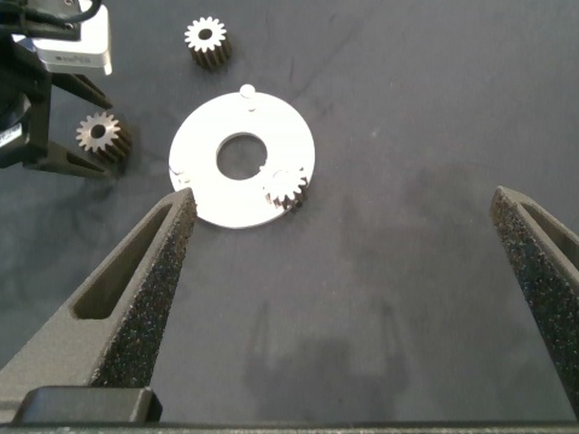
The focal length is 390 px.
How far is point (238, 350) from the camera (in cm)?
32.8
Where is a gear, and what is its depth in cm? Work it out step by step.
Position in the image: (206, 40)
Endpoints: (191, 51), (225, 34)
Span in pixels = √((225 - 191)² + (51 - 34)²) = 38 px
Real span ≈ 3.8 cm
Depth = focal length × real span / span in pixels = 390 × 3.8 / 38 = 39.0 cm
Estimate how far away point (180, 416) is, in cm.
31.5
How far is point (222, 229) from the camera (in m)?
0.357
